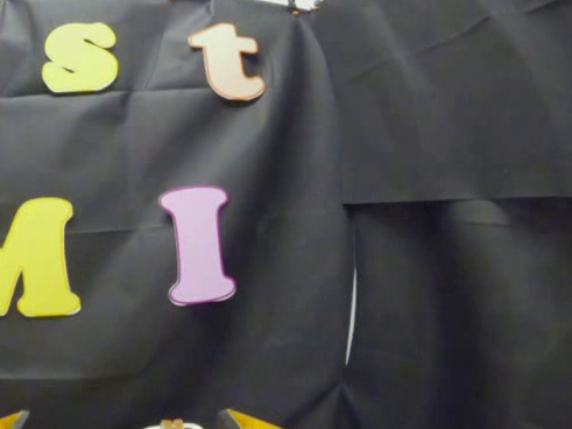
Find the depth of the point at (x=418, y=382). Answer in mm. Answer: The depth is 753 mm.
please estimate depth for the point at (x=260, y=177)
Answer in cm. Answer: Around 92.6 cm.
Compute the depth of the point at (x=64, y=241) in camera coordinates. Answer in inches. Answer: I'd estimate 28.1 in.
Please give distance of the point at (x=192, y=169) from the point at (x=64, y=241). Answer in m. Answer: Estimated: 0.359 m.
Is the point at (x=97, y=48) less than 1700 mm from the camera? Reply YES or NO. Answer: YES.
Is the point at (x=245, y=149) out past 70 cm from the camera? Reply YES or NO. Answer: YES.
